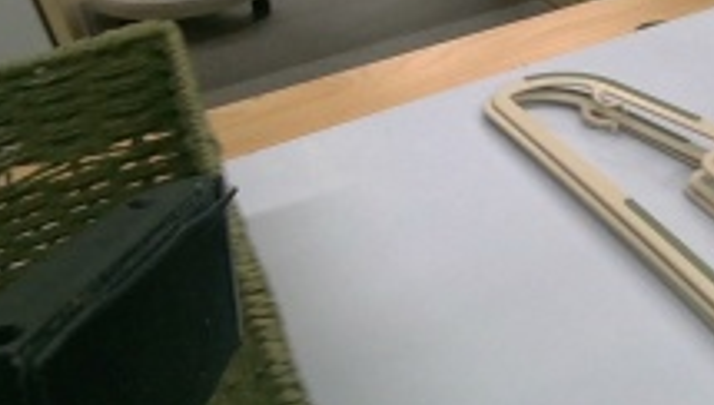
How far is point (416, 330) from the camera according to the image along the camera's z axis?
34.1 centimetres

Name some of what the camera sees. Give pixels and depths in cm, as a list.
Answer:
- basket wall [71, 137]: 36.0 cm

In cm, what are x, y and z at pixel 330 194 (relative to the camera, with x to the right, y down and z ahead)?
(-1.3, -0.5, 42.7)

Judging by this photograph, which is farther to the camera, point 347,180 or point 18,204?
point 347,180

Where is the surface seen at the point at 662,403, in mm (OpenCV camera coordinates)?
(128, 85, 290)

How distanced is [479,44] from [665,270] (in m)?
0.29

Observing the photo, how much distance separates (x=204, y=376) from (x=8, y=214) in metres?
0.31

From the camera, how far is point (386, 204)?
1.354ft

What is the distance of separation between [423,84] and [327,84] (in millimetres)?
74

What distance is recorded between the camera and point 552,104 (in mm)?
464

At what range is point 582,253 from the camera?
1.180ft

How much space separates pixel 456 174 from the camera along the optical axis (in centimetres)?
42.4

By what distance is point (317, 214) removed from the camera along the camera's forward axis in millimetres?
415

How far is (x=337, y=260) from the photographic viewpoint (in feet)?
1.26

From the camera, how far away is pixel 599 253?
0.36 m

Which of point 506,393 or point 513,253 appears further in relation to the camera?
point 513,253

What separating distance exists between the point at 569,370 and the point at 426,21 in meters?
1.64

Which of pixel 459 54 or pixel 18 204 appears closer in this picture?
pixel 18 204
